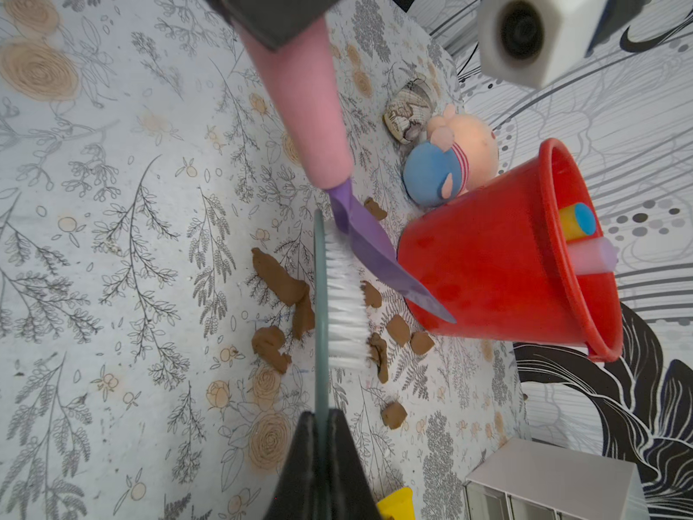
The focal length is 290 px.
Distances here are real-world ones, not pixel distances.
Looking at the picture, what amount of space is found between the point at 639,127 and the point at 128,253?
73.9 cm

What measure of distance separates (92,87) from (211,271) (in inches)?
5.75

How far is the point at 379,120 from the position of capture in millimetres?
433

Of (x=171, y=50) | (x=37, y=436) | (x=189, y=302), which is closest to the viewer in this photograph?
(x=37, y=436)

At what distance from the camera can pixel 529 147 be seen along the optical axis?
627 millimetres

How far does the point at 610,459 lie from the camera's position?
0.425 metres

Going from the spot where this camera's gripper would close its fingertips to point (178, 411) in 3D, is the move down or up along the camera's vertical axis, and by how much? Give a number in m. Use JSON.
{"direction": "down", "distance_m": 0.046}

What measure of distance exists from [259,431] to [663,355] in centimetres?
62.0

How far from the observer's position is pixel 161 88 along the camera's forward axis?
0.736ft

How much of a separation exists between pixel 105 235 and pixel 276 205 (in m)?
0.139

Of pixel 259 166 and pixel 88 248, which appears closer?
pixel 88 248

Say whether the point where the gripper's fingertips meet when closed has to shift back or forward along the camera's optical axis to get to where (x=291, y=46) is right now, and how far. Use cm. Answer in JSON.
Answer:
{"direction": "back", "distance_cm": 2.6}

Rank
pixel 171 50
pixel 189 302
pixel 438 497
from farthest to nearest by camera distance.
pixel 438 497, pixel 171 50, pixel 189 302

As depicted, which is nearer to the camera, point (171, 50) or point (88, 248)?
point (88, 248)

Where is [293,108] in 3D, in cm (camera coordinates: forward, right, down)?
(8.0, -1.5, -3.9)

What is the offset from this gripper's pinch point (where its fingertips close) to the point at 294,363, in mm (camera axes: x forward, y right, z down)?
(166, -40, 37)

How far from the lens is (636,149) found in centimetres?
52.4

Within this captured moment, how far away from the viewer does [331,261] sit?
12.4 cm

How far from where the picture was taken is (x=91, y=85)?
0.191 m

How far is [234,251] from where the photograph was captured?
0.789 feet

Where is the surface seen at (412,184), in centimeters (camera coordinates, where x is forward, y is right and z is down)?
(41.8, 9.1, -9.8)

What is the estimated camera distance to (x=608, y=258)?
23.4cm

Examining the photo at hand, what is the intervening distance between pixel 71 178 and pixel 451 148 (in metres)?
0.399

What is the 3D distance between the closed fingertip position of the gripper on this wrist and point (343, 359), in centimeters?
2.2

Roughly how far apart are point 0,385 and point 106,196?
0.373ft

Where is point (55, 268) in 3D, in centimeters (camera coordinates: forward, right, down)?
(16.0, -17.5, 0.5)

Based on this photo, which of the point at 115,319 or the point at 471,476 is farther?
the point at 471,476
